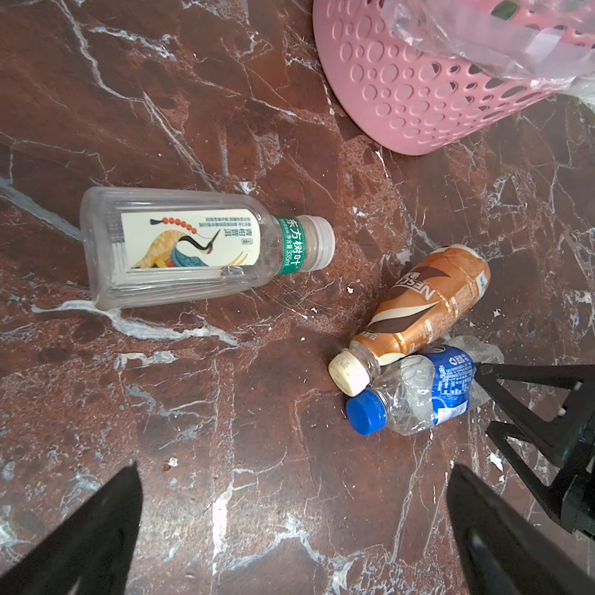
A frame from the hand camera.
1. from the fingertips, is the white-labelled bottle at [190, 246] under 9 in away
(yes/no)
yes
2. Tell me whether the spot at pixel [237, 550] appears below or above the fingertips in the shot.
below
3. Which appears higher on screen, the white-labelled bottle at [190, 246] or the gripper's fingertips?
the white-labelled bottle at [190, 246]
